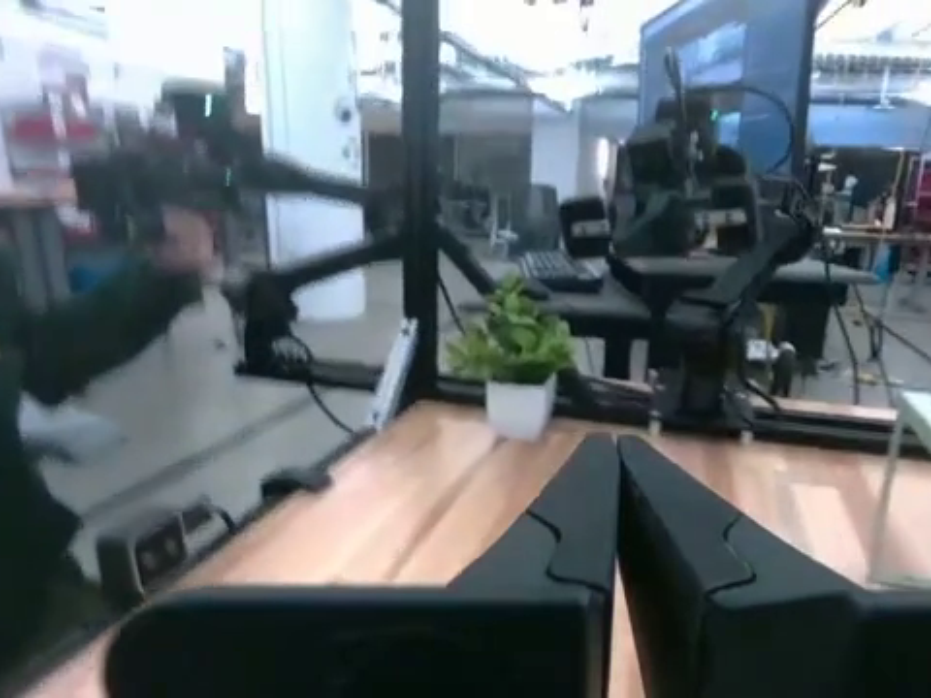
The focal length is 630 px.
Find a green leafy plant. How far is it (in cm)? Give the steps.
Position in the image: (513, 348)
Edges: (483, 380), (547, 312)
Span in pixels = √((547 - 483)² + (380 - 312)²) = 93 px
True span ≈ 10.8 cm
Depth = focal length × true span / span in pixels = 630 × 10.8 / 93 = 73.2 cm
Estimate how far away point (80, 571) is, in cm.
44.7
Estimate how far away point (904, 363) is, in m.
3.405
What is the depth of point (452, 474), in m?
0.627
